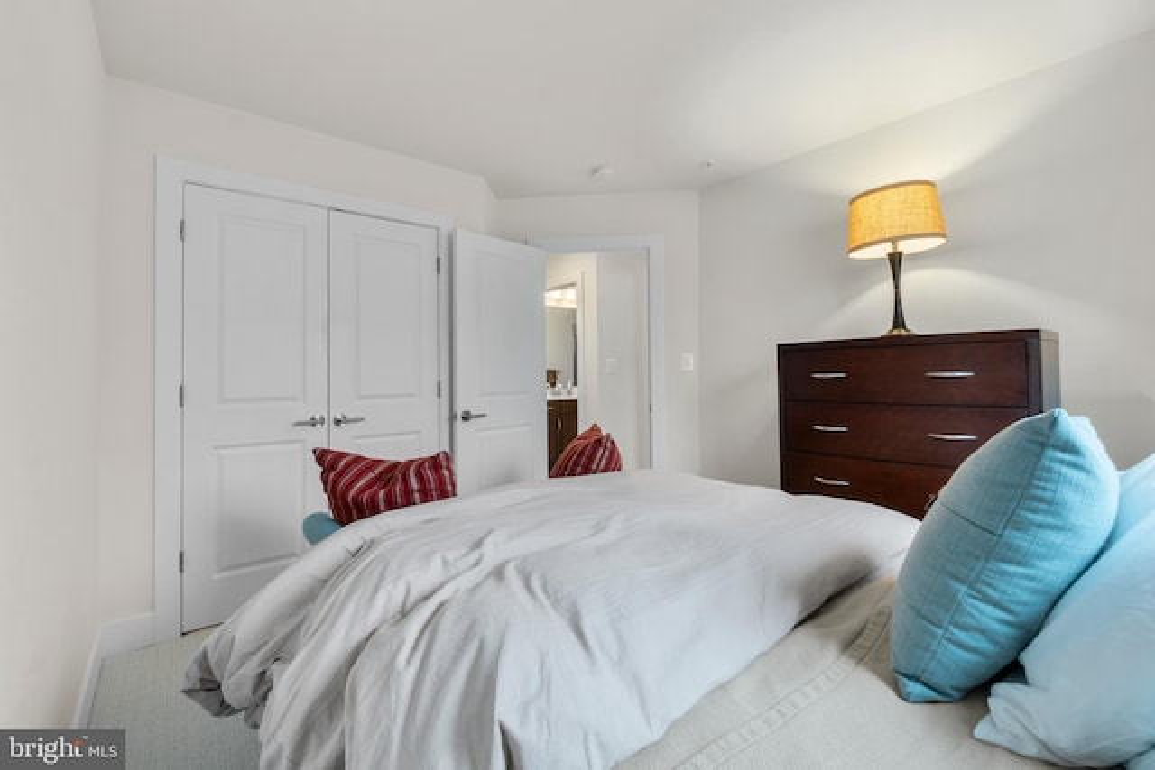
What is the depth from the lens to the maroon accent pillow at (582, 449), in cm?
213.3
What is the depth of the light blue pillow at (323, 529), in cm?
167.0
